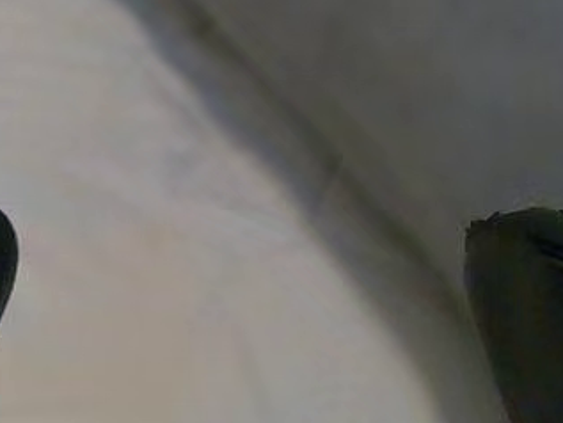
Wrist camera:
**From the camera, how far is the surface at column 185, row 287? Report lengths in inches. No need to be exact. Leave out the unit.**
11

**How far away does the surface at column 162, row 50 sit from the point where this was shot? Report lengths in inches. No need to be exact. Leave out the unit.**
14

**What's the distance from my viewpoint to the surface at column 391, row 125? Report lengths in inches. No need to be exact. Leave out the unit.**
11

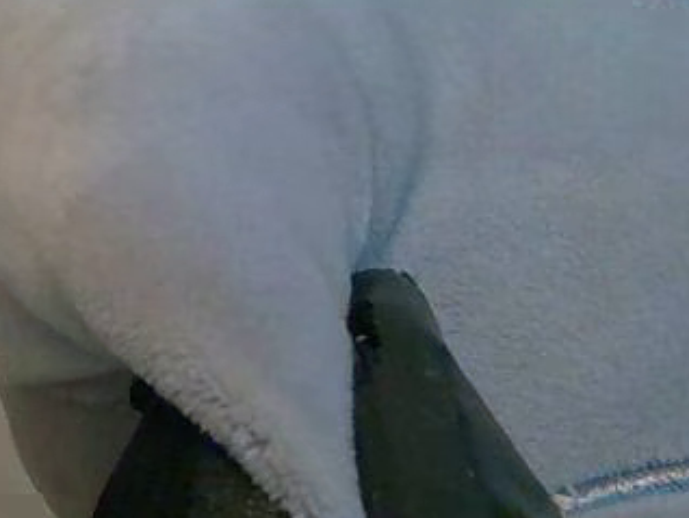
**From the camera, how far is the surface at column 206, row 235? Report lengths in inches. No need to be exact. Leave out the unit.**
3

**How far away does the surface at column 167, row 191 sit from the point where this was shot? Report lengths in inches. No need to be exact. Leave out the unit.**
3

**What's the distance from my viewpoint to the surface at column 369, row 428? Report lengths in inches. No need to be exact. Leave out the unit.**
3

